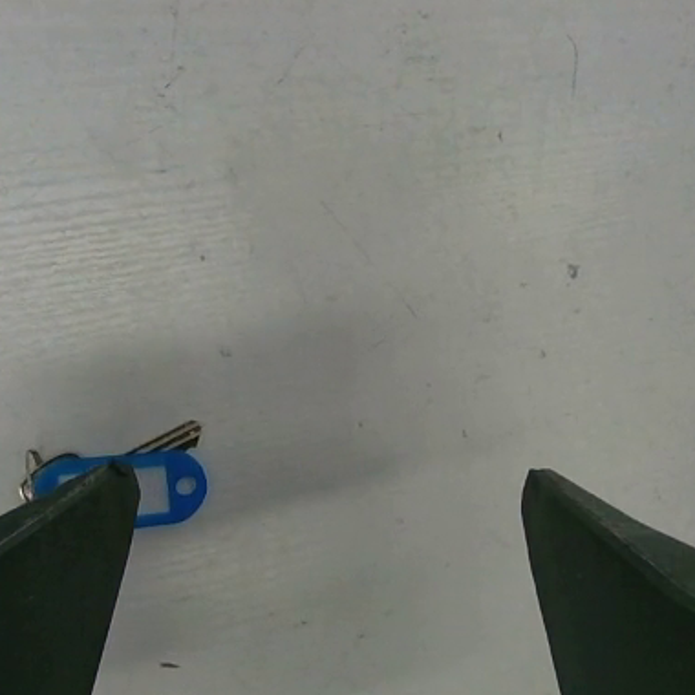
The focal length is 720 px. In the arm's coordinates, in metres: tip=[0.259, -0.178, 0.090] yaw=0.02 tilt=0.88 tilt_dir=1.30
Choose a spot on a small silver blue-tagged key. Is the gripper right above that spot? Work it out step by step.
Small silver blue-tagged key: at (163, 454)
Going straight down, the gripper lands at: (256, 441)
Gap right in the picture ≈ -0.028 m
Gap up in the picture ≈ -0.002 m
Picture right, in the arm's axes = (cos(yaw), sin(yaw)) = (cos(0.02), sin(0.02)) = (1.000, 0.020)
Picture up, in the arm's axes = (-sin(yaw), cos(yaw)) = (-0.020, 1.000)
Move = gap right × picture right + gap up × picture up = -0.028 × (1.000, 0.020) + (-0.002) × (-0.020, 1.000) = (-0.028, -0.003) m
New position = tip + move = (0.259, -0.178) + (-0.028, -0.003) = (0.231, -0.181) m
Length of the move = √((-0.028)² + (-0.003)²) = 0.028 m
Lined up (within 0.02 m)? 0.028 ≥ 0.02, so no
